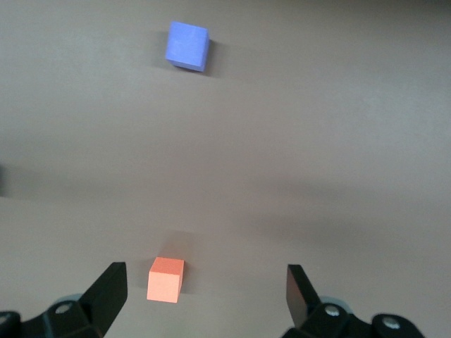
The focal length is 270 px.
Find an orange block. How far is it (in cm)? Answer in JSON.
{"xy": [166, 279], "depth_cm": 53.0}
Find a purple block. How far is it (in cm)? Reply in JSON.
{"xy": [187, 45], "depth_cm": 44.3}
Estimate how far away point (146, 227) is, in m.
0.569
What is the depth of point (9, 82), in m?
0.506
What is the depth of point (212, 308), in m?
0.611
